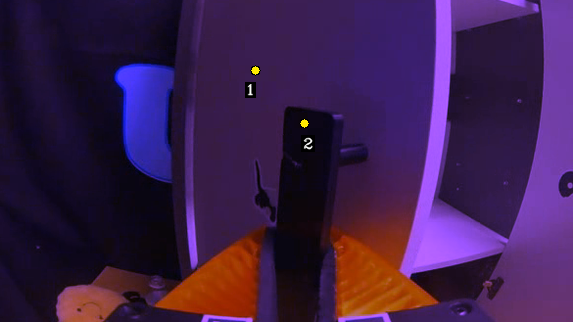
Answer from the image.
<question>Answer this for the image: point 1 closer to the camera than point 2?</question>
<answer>No</answer>
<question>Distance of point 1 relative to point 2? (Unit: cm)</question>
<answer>About 11.7 cm</answer>
